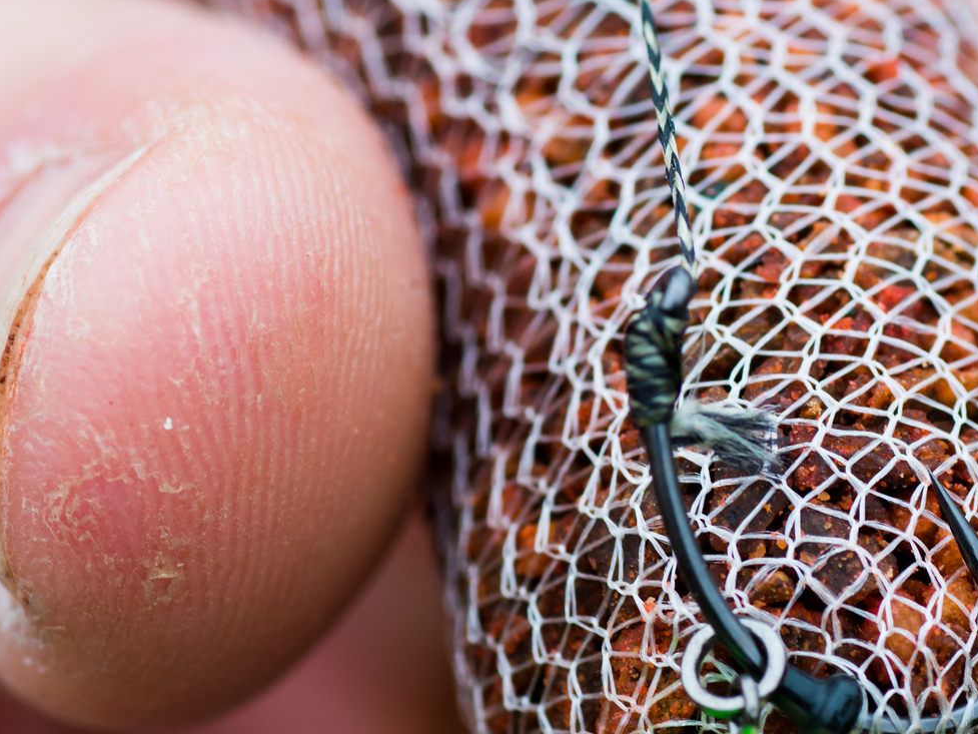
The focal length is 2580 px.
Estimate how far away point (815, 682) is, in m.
0.085
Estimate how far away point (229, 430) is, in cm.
9.6
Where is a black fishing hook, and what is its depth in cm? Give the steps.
Position in the image: (800, 686)
Edge pixels: (623, 332), (950, 724)
Size in the image = √((950 − 623)² + (724 − 332)²) = 510 px
Actual size ≈ 1.7 cm
Depth = focal length × actual size / size in the image = 2580 × 1.7 / 510 = 8.6 cm
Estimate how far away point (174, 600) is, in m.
0.097
